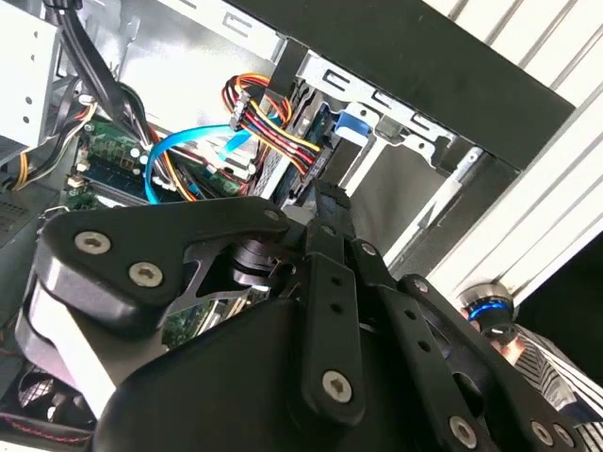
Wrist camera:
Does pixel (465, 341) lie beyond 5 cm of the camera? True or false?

true

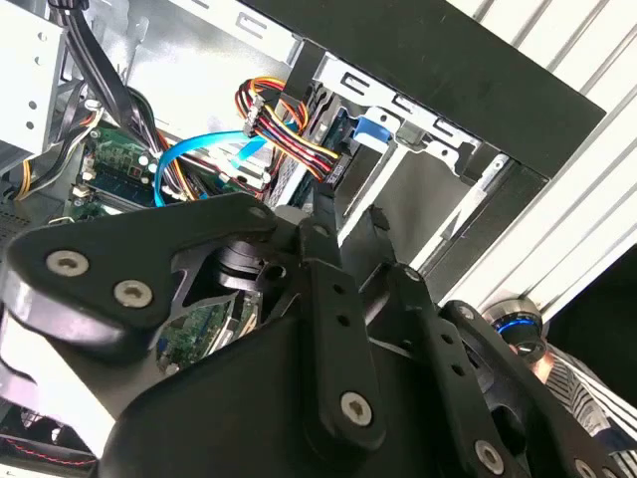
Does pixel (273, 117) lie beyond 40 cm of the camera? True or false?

false

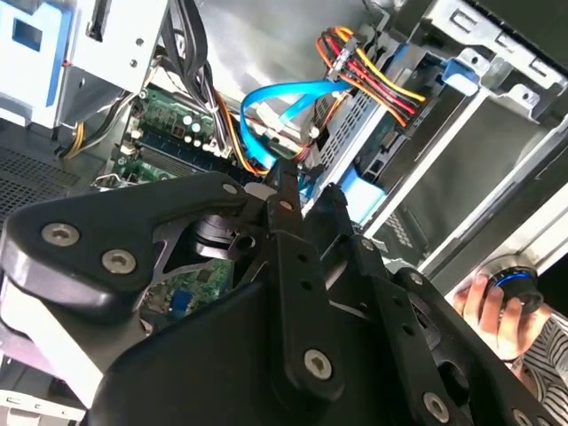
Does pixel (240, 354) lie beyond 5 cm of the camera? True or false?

true

